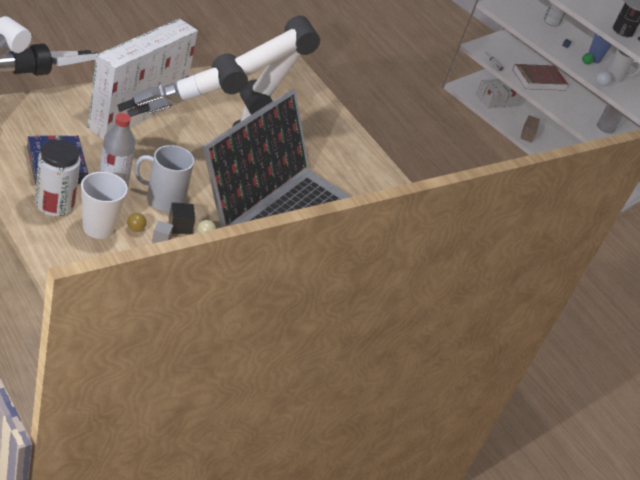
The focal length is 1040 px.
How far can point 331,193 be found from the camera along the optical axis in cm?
238.6

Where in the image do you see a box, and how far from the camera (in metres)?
(139, 71), 2.295 metres

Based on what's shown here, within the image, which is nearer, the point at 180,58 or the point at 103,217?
the point at 103,217

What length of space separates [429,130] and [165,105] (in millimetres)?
1674

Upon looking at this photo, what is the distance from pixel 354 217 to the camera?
1.52 meters

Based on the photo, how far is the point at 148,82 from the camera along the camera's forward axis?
2.35m

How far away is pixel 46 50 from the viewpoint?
233.1 cm

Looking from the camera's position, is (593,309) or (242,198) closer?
(242,198)

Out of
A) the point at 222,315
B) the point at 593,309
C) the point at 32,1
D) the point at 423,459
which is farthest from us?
the point at 32,1

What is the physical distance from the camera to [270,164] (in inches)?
90.76

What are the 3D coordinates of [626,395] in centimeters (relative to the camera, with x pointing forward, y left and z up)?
(304.3, -89.4, -45.4)

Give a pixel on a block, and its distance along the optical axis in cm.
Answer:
(182,218), 215.6 cm

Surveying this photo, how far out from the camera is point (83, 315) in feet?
4.41

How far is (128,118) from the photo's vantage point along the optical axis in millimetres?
2117

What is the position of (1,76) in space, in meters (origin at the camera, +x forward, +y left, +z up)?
(3.397, 1.037, 0.532)

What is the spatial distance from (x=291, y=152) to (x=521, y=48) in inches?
74.25

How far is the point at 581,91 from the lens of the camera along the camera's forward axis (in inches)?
151.51

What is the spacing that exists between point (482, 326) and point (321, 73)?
202.2 centimetres

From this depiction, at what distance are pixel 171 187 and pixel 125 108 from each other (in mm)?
208
